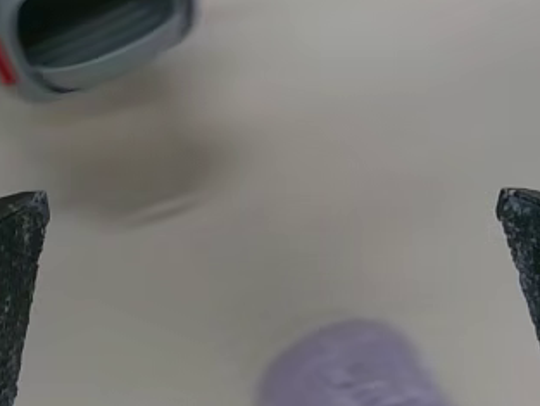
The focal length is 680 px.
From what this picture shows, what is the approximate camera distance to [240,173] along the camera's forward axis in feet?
0.86

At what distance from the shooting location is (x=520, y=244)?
10.2cm

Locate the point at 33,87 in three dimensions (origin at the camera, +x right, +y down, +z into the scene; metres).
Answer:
(-0.075, -0.037, 0.206)

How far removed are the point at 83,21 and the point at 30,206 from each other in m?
0.14

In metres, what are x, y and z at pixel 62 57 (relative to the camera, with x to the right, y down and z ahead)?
(-0.066, -0.046, 0.208)

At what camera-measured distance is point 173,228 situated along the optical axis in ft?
0.79

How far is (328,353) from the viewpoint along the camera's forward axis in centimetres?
20.0

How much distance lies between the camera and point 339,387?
0.19 meters

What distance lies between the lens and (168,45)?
22.6cm

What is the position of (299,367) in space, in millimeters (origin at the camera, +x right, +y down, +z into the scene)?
(8, 47, 197)

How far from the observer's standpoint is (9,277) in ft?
0.28

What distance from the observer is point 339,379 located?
19.5 cm

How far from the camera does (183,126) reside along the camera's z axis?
0.922ft
